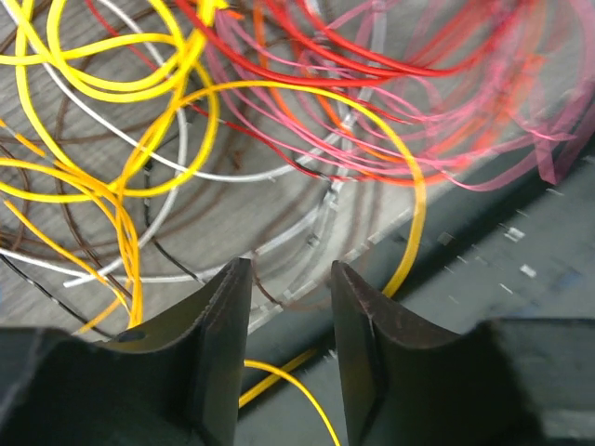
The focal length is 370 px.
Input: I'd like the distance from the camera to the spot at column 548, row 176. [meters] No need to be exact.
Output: 0.21 m
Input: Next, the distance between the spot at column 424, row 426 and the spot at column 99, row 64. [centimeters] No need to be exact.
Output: 16 cm
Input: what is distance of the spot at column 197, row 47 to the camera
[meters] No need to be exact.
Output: 0.12 m
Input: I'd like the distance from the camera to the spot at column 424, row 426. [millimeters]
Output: 53 mm
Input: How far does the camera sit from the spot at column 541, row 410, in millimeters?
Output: 30 mm
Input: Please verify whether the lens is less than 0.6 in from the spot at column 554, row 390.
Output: No
